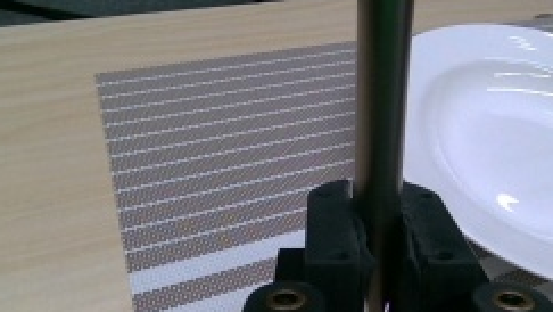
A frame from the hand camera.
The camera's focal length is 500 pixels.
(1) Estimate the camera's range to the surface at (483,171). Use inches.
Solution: Roughly 10.6 inches
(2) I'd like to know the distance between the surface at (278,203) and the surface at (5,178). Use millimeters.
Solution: Roughly 137 millimeters
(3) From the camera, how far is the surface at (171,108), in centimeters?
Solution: Roughly 30.7 centimeters
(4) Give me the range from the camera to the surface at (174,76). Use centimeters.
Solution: Roughly 32.9 centimeters
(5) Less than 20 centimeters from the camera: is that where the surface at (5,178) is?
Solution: No
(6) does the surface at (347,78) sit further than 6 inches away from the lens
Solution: Yes
